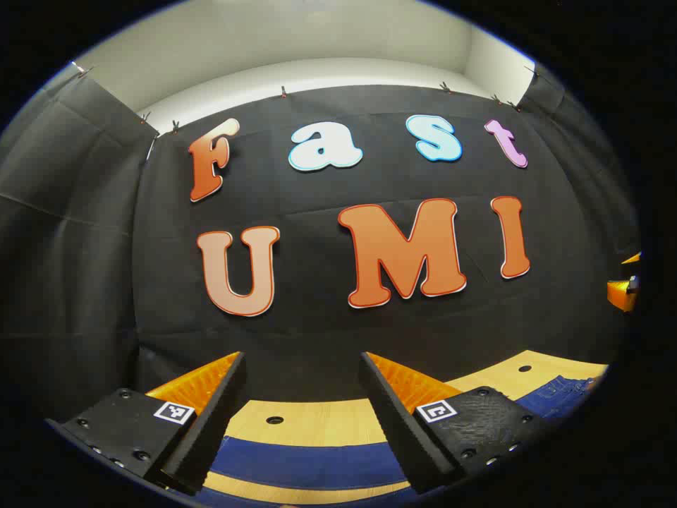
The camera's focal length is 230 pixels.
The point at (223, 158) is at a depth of 66.1 centimeters.
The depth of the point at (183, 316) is 60.2 centimeters.
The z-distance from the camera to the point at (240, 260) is 61.9 centimeters.
